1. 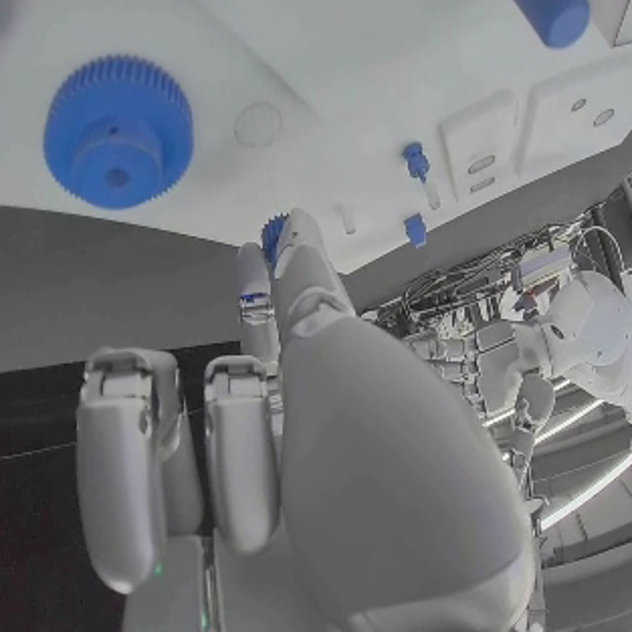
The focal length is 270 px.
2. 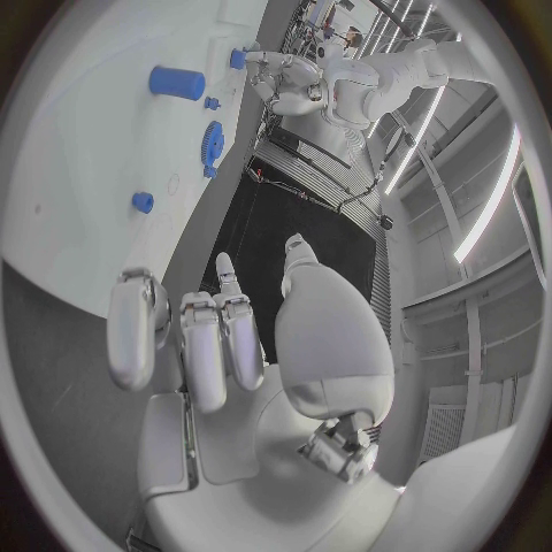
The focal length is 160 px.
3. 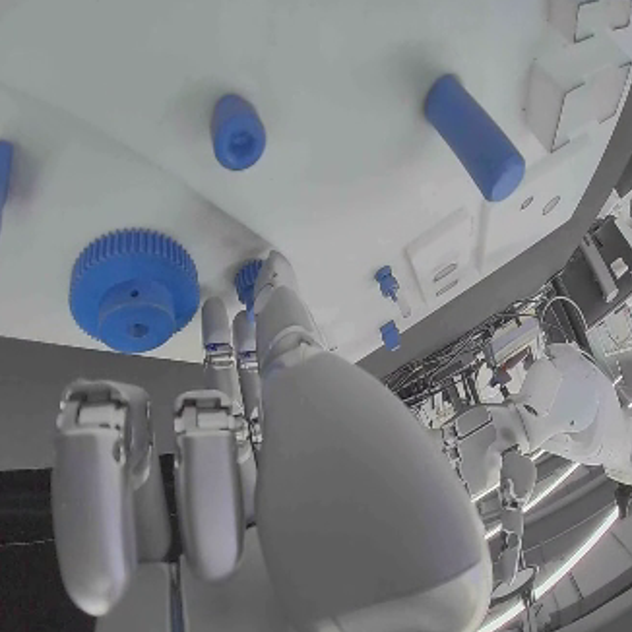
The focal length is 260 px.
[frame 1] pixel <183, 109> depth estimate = 3.5 inches
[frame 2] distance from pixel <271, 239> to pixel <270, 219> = 4.5 inches
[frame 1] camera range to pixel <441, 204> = 9.8 inches
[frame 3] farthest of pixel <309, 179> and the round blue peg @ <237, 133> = pixel <309, 179>
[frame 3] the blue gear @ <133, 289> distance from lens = 3.7 inches
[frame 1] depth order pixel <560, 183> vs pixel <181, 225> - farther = pixel <560, 183>
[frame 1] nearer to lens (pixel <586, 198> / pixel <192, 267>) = pixel <192, 267>
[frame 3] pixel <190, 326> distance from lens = 6.0 inches
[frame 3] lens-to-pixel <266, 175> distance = 3.6 inches
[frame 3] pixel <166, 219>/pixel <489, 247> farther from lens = pixel <489, 247>
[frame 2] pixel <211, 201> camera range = 14.0 inches
